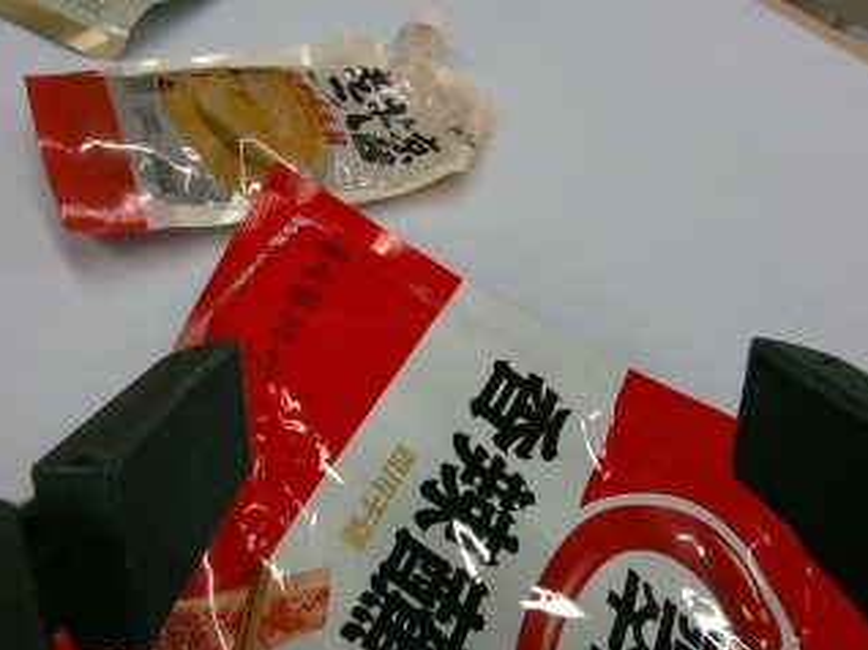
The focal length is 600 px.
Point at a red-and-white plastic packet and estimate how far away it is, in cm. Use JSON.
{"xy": [167, 135], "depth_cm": 18.2}
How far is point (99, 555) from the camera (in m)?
0.060
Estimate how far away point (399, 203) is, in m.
0.210
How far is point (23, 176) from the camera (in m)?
0.189
